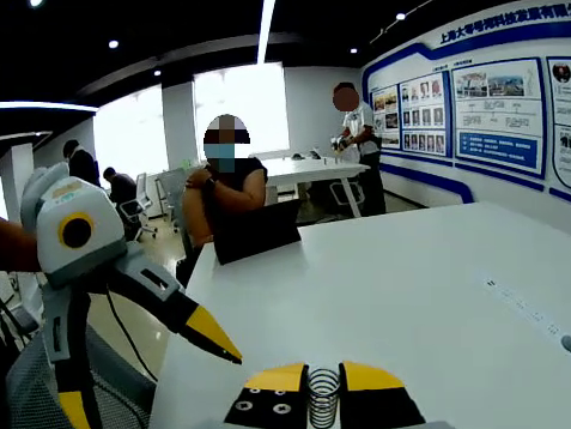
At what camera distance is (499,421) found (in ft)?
0.39

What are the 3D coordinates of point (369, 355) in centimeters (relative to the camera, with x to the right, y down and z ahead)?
(10.5, 18.2, 27.7)

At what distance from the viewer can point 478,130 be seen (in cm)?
191.2

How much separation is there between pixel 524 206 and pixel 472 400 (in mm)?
2299

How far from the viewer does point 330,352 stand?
29.6 centimetres

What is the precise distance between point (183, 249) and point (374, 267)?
2.86 m

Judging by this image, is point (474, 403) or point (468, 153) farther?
point (468, 153)

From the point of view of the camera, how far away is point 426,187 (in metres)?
3.03

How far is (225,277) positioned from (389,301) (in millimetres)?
353

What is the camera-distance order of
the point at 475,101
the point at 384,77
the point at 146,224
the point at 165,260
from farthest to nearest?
the point at 146,224, the point at 384,77, the point at 165,260, the point at 475,101

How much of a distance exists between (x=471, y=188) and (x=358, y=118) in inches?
57.40

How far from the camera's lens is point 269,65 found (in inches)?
166.56

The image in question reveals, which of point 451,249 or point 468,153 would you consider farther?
point 468,153

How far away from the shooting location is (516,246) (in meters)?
0.46

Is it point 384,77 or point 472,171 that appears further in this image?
point 384,77

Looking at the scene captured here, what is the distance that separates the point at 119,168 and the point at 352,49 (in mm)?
4936

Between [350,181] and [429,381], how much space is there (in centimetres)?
237.9

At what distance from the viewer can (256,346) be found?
1.075 feet

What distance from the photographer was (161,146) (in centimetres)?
441.6

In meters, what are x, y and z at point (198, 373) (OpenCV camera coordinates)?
(-0.131, 0.211, 0.285)

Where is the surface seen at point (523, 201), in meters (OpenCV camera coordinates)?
(2.052, -0.195, 1.477)

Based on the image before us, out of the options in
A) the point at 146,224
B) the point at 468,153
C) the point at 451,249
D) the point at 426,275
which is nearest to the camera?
the point at 426,275

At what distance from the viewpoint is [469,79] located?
1.83 m
